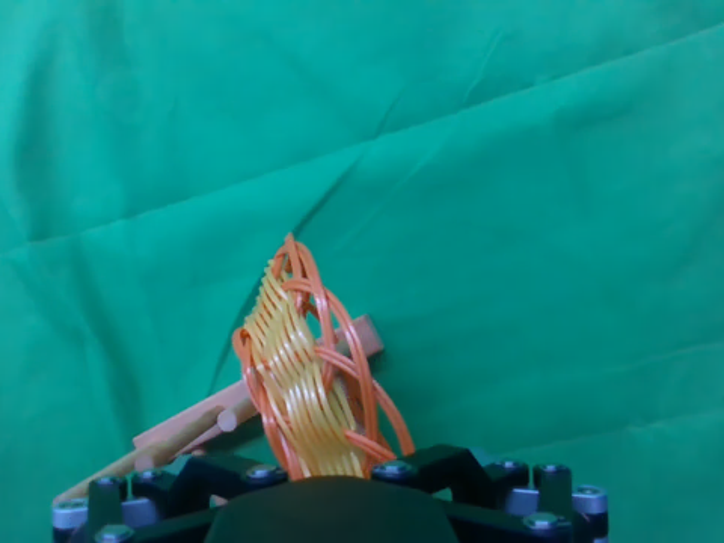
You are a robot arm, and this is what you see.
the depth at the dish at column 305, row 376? It's about 22.1 centimeters away.
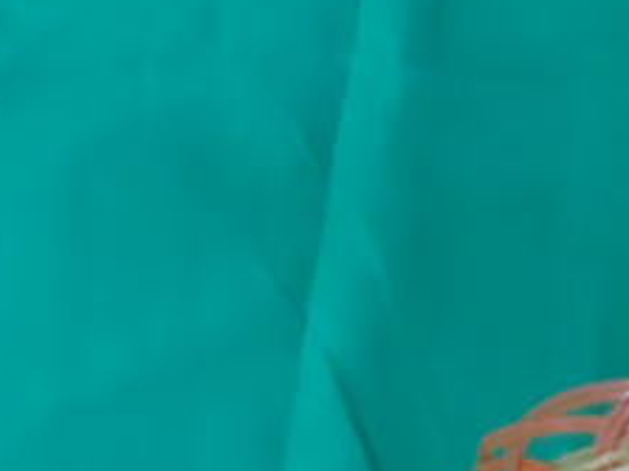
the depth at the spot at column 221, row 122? It's about 42.7 centimeters away.
